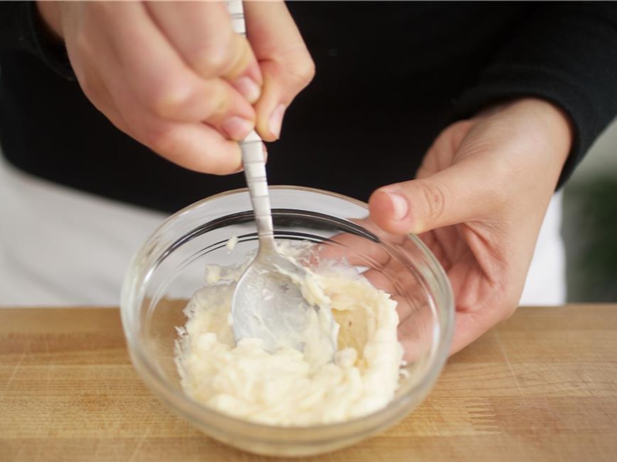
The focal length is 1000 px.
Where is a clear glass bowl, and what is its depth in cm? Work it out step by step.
Position in the image: (292, 220)
Endpoints: (122, 294), (452, 316)
Size in pixels = sqrt((452 - 122)^2 + (316 - 294)^2) = 331 px
Real size: about 14.8 cm
Depth = focal length * real size / size in pixels = 1000 * 14.8 / 331 = 44.7 cm
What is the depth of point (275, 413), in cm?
39.7
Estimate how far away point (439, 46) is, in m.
0.555
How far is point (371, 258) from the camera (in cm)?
46.9
